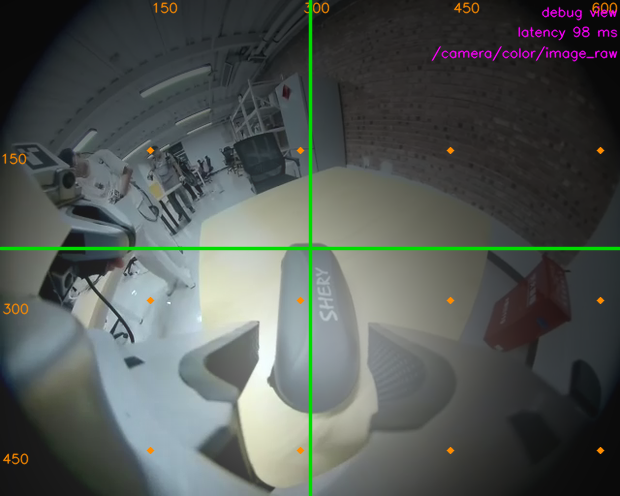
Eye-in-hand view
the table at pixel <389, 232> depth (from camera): 9.2 inches
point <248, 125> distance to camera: 94.9 inches
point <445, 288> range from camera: 5.7 inches
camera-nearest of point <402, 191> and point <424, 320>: Point <424, 320>
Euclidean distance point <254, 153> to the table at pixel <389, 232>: 67.2 inches
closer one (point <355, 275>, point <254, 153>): Point <355, 275>
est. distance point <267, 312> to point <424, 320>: 7.1 inches
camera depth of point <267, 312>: 6.6 inches
